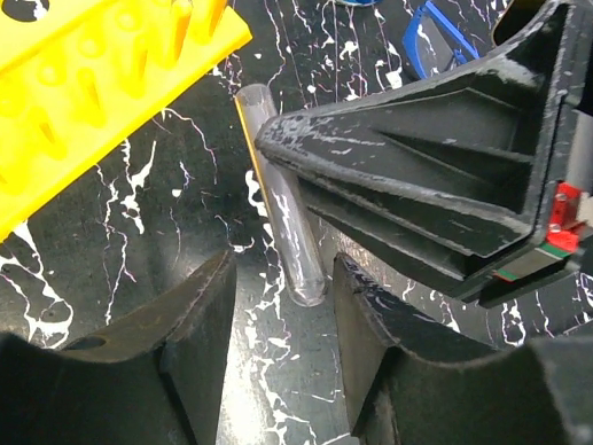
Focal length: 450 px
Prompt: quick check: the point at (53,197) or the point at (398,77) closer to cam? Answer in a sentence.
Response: The point at (53,197) is in front.

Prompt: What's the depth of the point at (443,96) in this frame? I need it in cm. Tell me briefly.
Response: Depth: 14.9 centimetres.

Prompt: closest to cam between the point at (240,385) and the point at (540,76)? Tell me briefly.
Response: Closer: the point at (540,76)

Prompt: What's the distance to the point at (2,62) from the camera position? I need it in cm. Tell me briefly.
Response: 19.7 centimetres, roughly.

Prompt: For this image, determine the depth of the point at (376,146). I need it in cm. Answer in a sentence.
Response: I'd estimate 13.9 centimetres.

